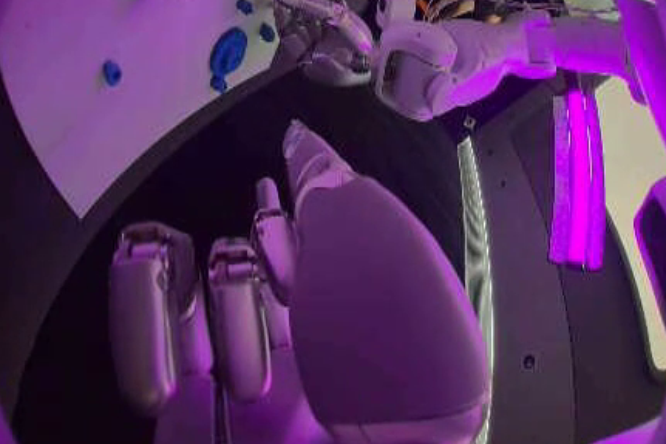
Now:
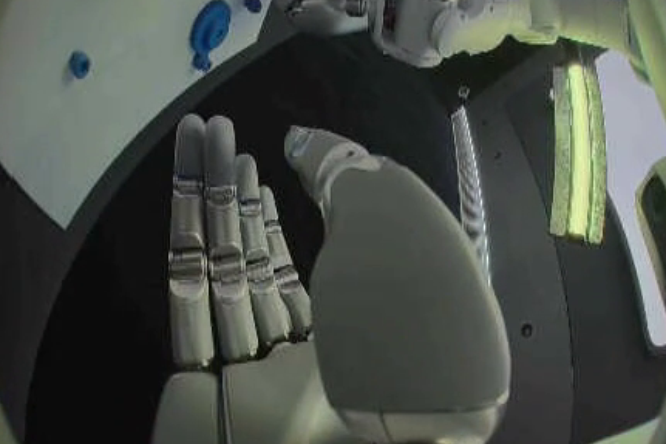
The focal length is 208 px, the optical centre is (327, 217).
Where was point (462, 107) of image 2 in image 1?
[468, 137]
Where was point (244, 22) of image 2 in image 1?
[259, 50]
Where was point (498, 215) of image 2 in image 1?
[501, 244]
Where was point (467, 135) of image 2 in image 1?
[472, 162]
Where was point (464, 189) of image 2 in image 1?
[468, 219]
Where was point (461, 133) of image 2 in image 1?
[466, 162]
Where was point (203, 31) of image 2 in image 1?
[221, 56]
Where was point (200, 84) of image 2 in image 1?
[216, 103]
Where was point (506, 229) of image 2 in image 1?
[509, 258]
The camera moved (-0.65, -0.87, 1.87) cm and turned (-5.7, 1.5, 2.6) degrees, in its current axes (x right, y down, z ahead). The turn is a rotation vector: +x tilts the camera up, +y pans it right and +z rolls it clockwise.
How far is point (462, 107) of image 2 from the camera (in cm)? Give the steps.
Same point in image 1: (468, 137)
Lens distortion: too large to triangulate
Depth by eye ≈ 250.3 cm
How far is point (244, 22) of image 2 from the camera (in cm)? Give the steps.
Same point in image 1: (259, 50)
Lens distortion: too large to triangulate
Depth by eye ≈ 26.0 cm
